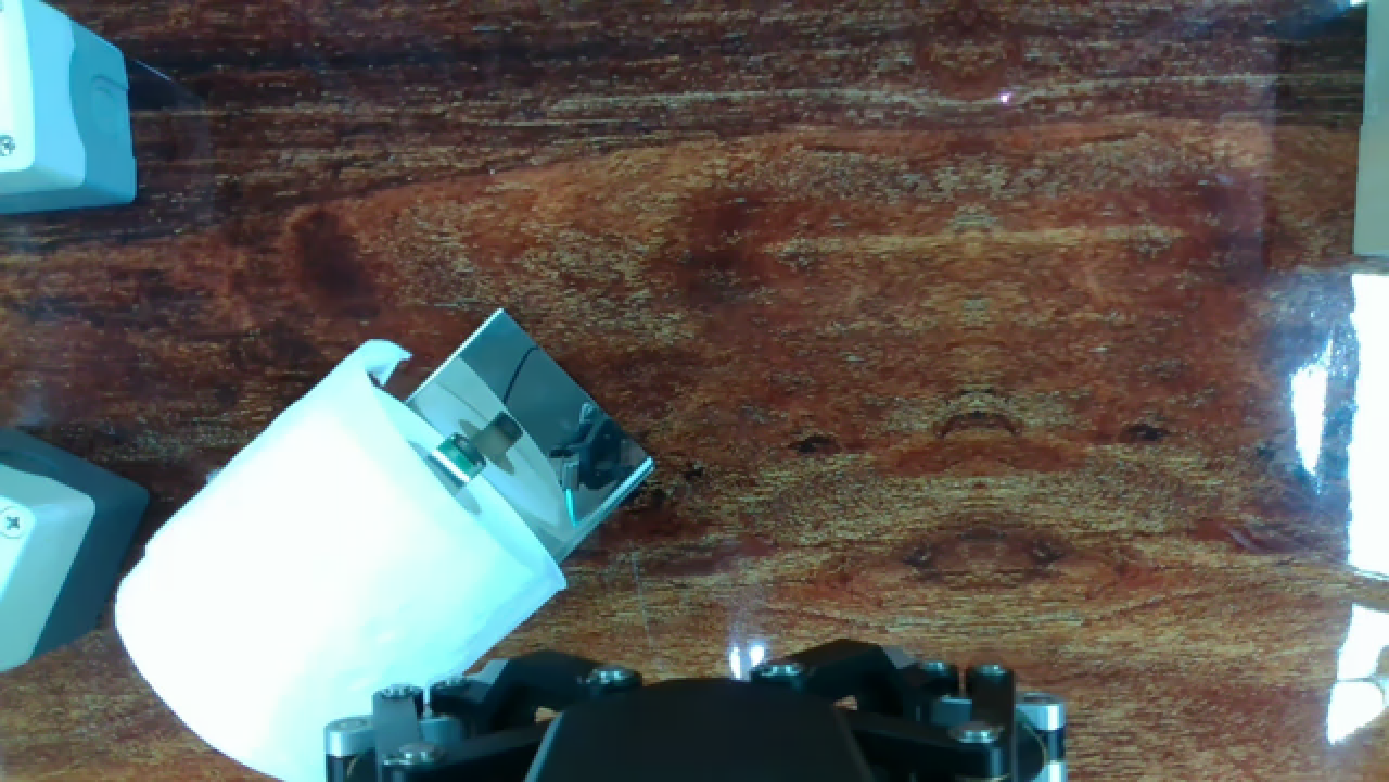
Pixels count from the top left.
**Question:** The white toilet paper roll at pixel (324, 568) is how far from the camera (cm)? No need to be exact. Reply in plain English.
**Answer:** In this image, the depth of the white toilet paper roll at pixel (324, 568) is roughly 32 cm.

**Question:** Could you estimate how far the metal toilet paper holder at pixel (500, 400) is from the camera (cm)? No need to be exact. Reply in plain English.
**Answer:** The metal toilet paper holder at pixel (500, 400) sits 44 cm from the camera.

